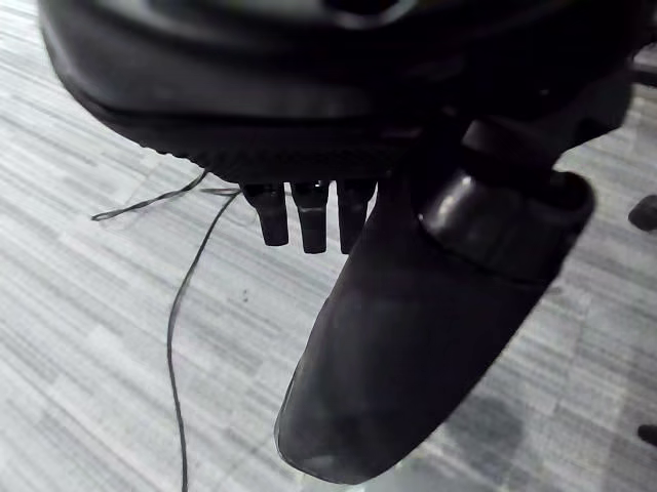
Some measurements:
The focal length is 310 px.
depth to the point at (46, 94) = 94.1 cm.
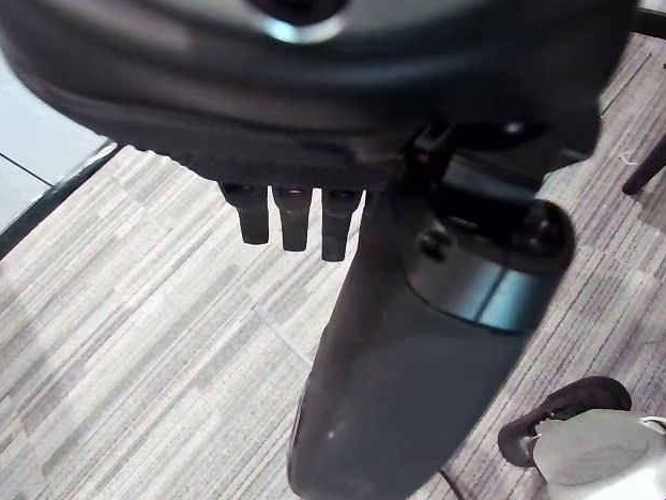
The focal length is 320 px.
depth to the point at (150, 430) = 62.3 cm.
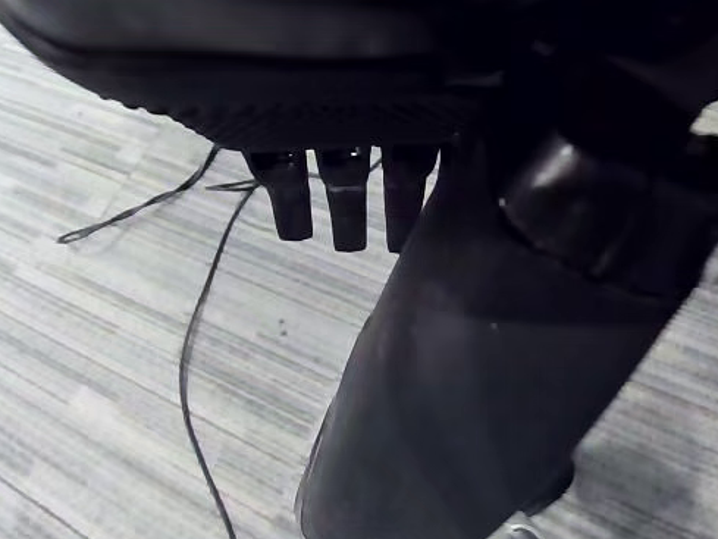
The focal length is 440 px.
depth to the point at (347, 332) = 65.7 cm.
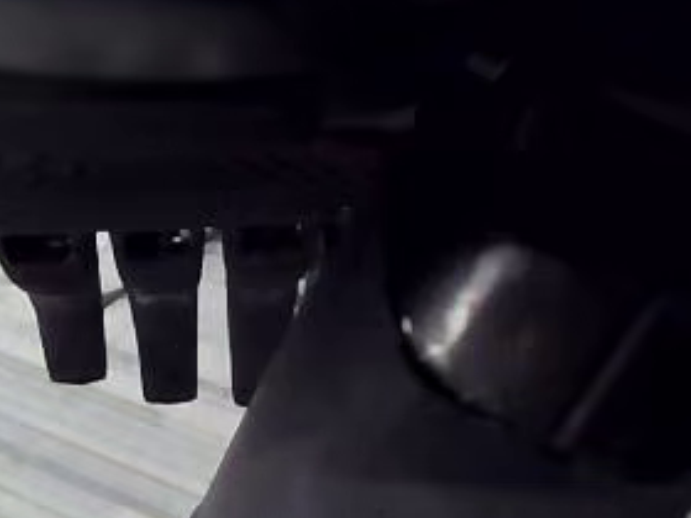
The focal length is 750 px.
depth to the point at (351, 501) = 6.8 cm.
